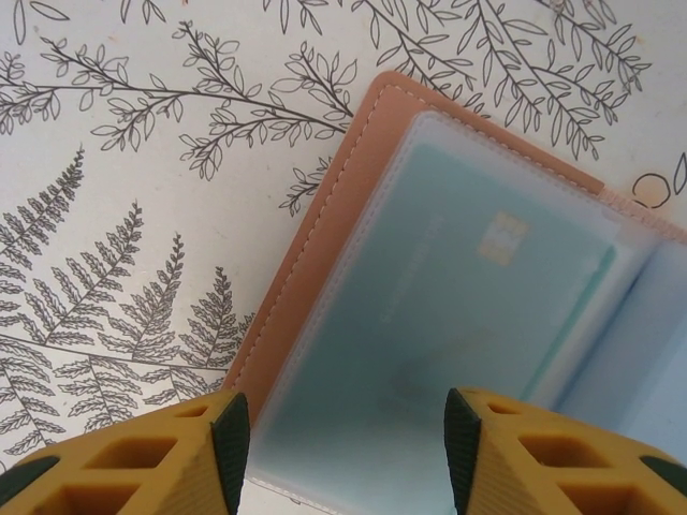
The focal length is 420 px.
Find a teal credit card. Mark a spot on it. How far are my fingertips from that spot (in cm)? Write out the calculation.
Where the fingertips would meet: pixel (347, 410), depth: about 9.4 cm
Teal credit card: pixel (464, 279), depth: about 10.0 cm
Ahead = object depth - fingertip depth = 10.0 - 9.4 = 0.6 cm
Right of the fingertips: about 2.8 cm
Down from the fingertips: about -2.9 cm
Straight-line distance = sqrt(ahead^2 + right^2 + down^2) = sqrt(0.6^2 + 2.8^2 + (-2.9)^2) = 4.1 cm
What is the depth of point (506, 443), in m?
0.067
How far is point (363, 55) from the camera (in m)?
0.097
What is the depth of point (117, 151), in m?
0.102
